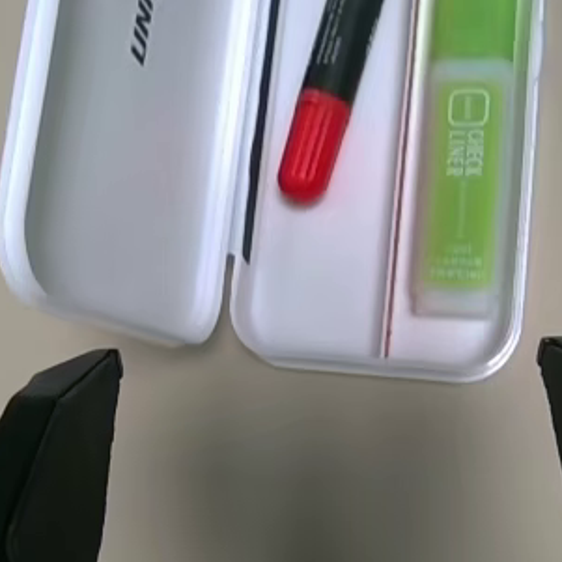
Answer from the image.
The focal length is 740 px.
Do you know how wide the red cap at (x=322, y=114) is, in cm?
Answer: Close to 1.6 cm.
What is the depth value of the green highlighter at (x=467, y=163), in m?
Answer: 0.218 m from the camera.
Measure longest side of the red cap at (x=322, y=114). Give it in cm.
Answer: About 3.5 cm.
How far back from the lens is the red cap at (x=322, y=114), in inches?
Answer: It's about 9.0 in away.
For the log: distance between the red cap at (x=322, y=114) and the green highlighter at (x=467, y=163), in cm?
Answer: 4.7 cm or so.
